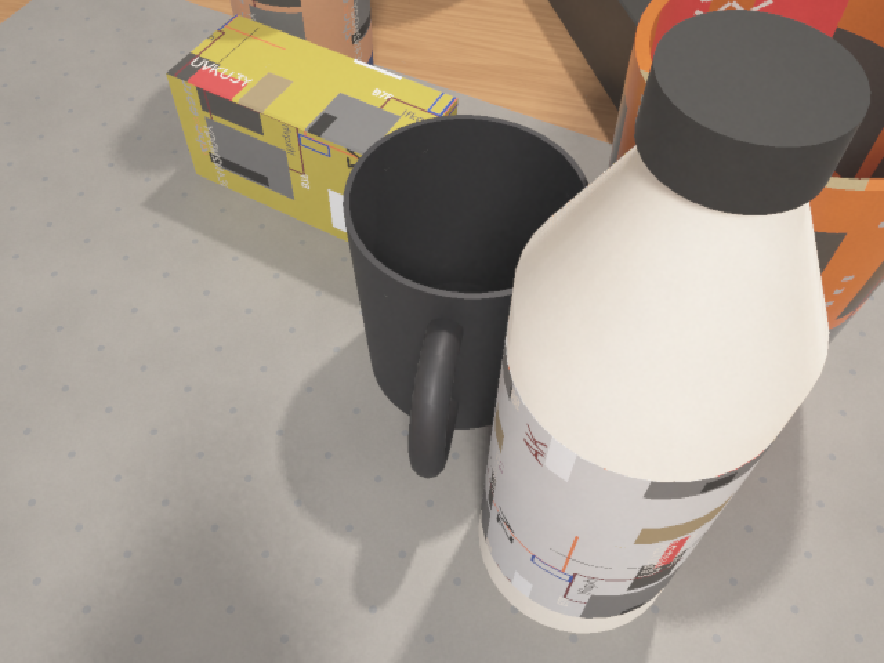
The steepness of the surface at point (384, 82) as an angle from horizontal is 0°.
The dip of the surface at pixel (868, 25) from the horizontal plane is 89°.
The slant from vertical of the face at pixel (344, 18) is 0°.
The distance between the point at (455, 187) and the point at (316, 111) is 0.06 metres.
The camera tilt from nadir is 35°.
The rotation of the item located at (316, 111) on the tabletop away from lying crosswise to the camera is 29°.
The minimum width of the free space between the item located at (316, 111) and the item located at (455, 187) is 0.01 metres.
